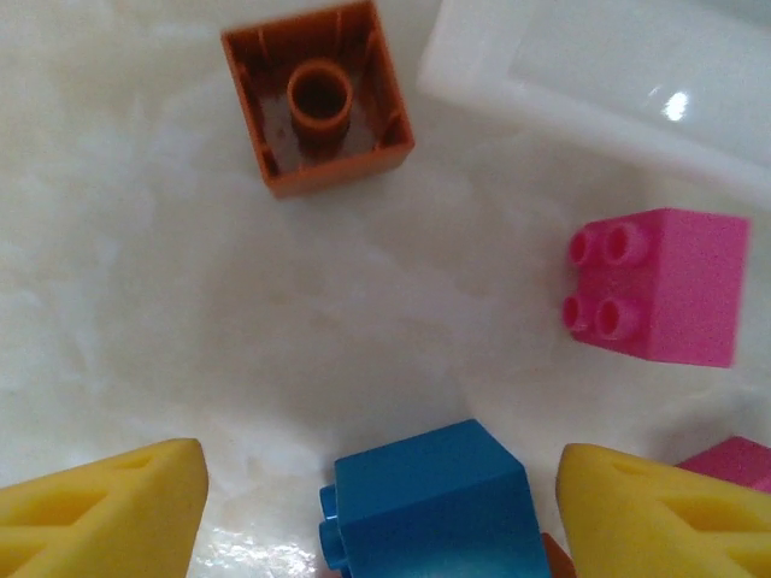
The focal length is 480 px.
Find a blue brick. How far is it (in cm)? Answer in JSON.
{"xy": [435, 502], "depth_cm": 9.2}
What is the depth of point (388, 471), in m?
0.107
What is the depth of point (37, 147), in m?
0.110
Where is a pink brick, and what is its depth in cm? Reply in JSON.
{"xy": [657, 298], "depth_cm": 9.5}
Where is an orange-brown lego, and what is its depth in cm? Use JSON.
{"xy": [328, 123], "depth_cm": 9.6}
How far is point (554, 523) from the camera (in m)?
0.128
